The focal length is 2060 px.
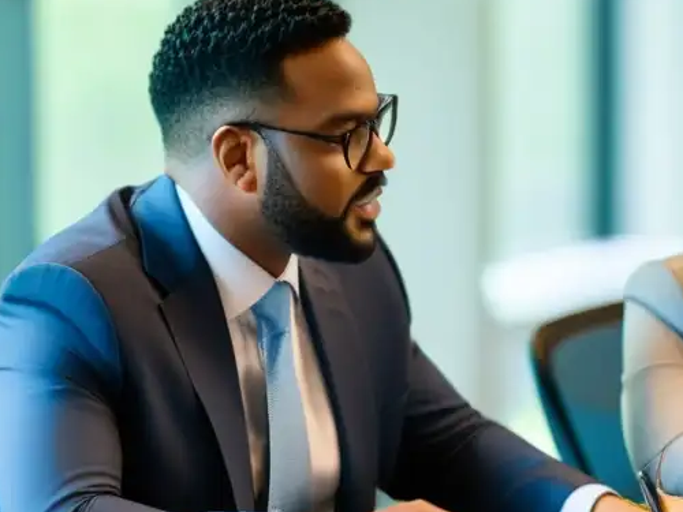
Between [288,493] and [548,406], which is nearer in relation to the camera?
[288,493]

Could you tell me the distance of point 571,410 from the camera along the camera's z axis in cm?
333

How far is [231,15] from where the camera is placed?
2.60m

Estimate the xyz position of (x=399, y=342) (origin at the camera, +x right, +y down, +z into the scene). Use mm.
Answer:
(81, 121, 2880)

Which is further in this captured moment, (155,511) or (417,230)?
(417,230)

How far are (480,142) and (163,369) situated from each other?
319 centimetres

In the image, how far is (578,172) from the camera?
7192 millimetres

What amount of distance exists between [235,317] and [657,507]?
593mm

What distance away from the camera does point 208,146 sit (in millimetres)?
2621

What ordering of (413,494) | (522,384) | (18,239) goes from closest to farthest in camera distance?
(413,494) < (18,239) < (522,384)

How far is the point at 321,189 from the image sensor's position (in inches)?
101

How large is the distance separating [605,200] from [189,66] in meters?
4.74

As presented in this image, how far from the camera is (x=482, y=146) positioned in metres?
5.62

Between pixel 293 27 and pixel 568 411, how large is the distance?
1020 millimetres

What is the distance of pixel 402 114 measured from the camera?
5514mm

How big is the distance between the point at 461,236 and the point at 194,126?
3026mm

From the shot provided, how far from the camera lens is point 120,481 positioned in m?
2.45

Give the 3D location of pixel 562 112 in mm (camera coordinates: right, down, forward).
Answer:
(764, -497, 7128)

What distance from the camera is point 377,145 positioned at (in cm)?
261

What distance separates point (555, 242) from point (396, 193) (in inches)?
63.3

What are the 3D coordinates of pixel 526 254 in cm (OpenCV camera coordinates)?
(63, 0, 696)

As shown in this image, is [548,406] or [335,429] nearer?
[335,429]

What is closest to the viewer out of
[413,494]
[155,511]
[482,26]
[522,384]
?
[155,511]
